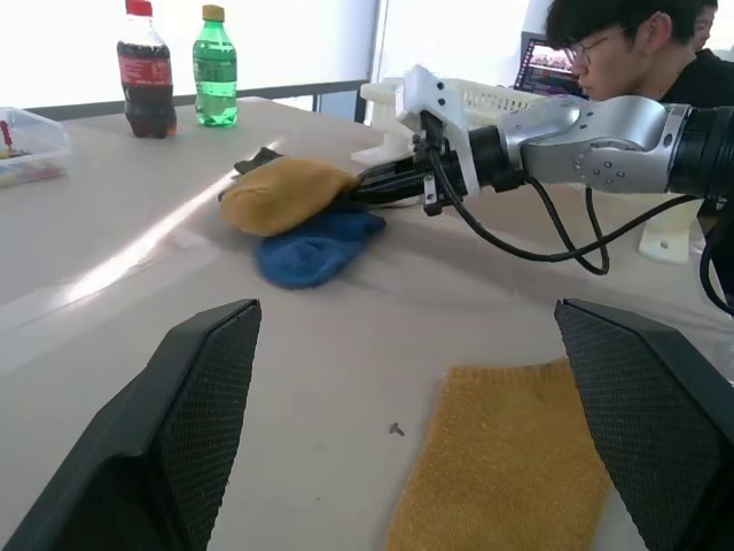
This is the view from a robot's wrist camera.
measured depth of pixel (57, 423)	20.6 centimetres.
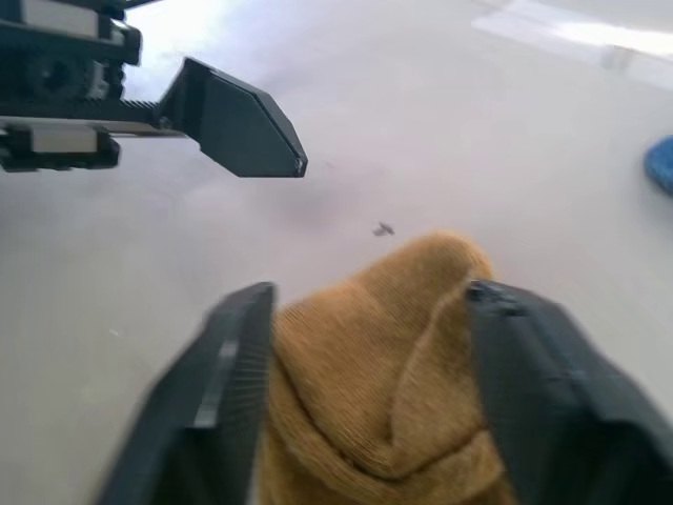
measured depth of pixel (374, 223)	18.2 centimetres.
